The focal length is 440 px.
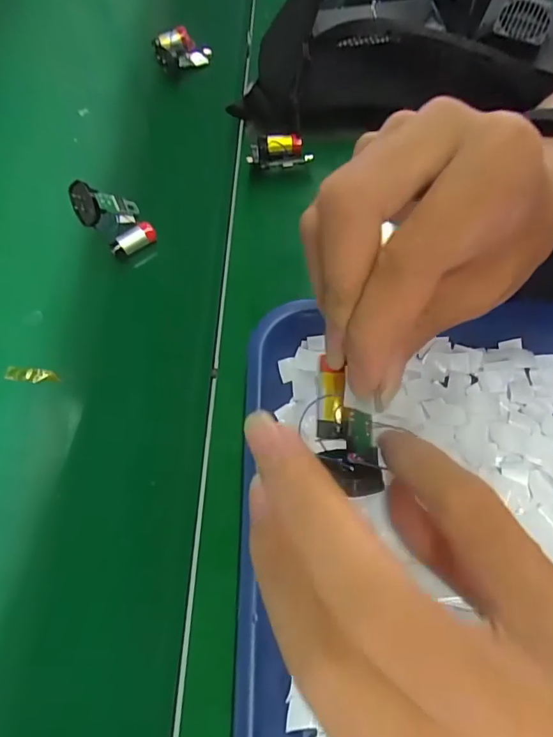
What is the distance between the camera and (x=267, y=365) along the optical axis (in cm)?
29.0

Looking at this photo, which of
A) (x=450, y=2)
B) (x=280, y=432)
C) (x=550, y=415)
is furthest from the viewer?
(x=450, y=2)

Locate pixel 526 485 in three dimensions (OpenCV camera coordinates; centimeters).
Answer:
(15.1, 7.1, 25.2)

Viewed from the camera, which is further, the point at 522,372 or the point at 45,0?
the point at 45,0

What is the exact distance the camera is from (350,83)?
368mm

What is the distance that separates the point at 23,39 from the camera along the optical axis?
1248 mm

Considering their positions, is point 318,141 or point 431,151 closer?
point 431,151

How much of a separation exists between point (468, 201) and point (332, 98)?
31.4cm

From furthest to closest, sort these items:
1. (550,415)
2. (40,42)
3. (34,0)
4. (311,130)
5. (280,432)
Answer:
(40,42) → (34,0) → (311,130) → (550,415) → (280,432)

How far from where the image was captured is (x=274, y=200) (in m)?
0.38

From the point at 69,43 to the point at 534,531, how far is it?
5.110ft

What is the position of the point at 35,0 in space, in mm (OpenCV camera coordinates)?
(-581, -895, 1147)

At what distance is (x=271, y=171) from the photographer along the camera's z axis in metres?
0.38

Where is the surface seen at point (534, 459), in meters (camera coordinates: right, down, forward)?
(0.160, 0.057, 0.260)

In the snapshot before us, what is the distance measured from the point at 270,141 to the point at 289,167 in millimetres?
31

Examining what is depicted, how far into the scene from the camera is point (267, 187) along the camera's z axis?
0.39 meters

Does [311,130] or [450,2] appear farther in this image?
[450,2]

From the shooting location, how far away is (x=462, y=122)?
122mm

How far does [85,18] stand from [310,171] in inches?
47.11

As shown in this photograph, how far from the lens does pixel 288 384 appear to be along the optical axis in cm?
29.5

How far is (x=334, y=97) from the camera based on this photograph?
37.4cm

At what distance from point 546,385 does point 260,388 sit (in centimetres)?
19.1

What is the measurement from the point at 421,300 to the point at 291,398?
0.586 feet
